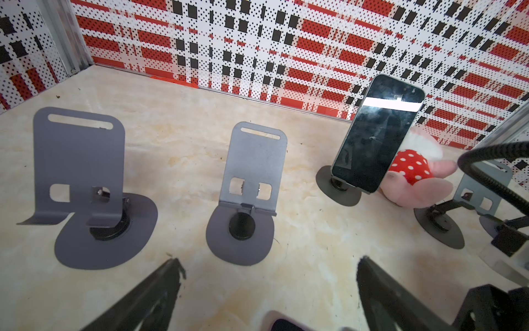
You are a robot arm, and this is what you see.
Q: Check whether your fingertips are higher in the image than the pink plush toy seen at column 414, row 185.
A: No.
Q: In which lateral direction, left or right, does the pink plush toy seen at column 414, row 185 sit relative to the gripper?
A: That's right.
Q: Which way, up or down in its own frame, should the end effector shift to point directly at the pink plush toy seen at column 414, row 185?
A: Shift down.
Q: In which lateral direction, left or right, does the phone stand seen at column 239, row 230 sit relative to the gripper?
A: That's left.
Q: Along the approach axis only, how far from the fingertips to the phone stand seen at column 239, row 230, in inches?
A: It's 4.3 inches.
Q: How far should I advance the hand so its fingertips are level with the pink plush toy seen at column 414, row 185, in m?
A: Roughly 0.189 meters.
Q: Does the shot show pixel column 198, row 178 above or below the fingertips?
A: Pixel column 198, row 178 appears above the fingertips in the shot.
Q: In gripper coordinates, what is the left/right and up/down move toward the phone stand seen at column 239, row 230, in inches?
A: You'd move 1.3 inches left and 3.3 inches down.
